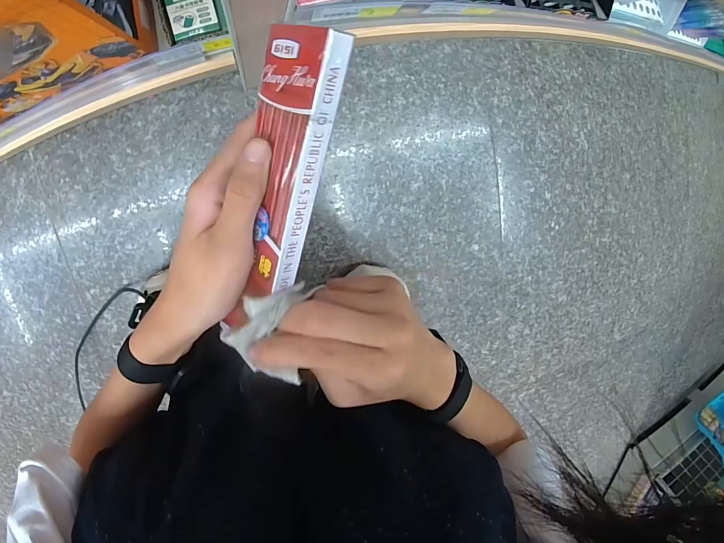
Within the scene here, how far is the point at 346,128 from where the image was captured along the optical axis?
1.517 feet

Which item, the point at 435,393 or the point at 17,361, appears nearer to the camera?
the point at 435,393

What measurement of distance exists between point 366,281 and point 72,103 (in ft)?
1.018

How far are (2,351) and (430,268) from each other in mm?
680

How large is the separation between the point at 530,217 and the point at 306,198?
49.3cm

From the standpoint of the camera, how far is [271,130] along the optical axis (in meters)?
0.183

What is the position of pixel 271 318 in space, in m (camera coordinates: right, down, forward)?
(-0.048, 0.025, 0.205)

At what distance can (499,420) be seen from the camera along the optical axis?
306mm

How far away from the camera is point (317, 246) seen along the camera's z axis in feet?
1.663

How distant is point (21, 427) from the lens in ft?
1.552

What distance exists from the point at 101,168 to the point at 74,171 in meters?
0.041

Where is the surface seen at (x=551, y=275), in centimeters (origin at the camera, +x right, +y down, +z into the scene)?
(32.7, 0.4, 62.4)

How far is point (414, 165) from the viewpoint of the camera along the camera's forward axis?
50.4cm

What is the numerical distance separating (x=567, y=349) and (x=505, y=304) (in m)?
0.219

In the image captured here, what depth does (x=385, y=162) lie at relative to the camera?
0.492m

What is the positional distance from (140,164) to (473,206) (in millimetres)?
444

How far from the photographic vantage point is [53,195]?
1.277ft

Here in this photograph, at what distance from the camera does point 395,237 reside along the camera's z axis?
531 mm

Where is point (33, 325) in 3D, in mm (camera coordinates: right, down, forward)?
(-475, 78, 432)
